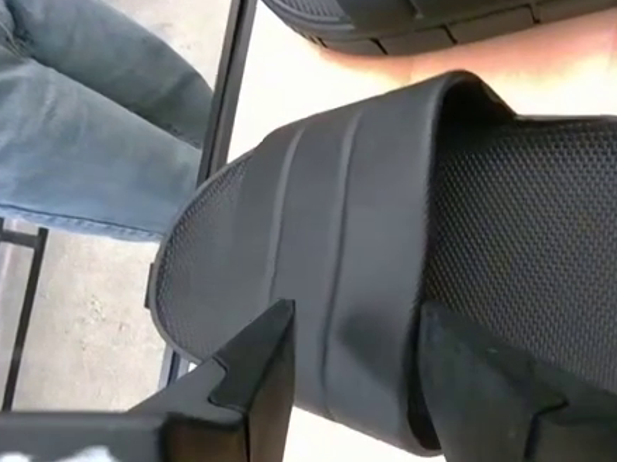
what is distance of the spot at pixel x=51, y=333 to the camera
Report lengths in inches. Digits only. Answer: 66.5
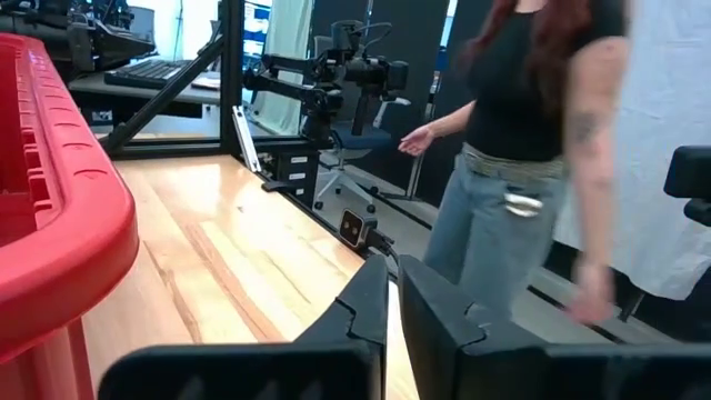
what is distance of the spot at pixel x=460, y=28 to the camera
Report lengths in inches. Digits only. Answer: 97.3
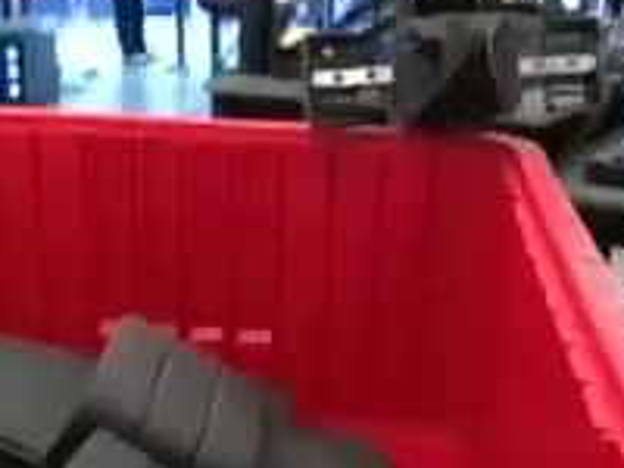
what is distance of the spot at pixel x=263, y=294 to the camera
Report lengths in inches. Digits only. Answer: 26.3
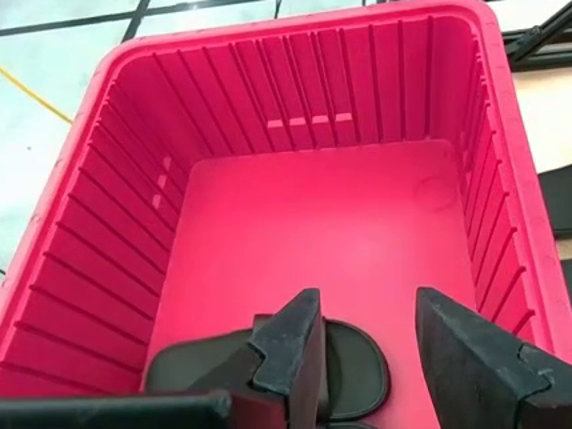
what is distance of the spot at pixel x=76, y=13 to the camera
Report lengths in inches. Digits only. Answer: 117.9
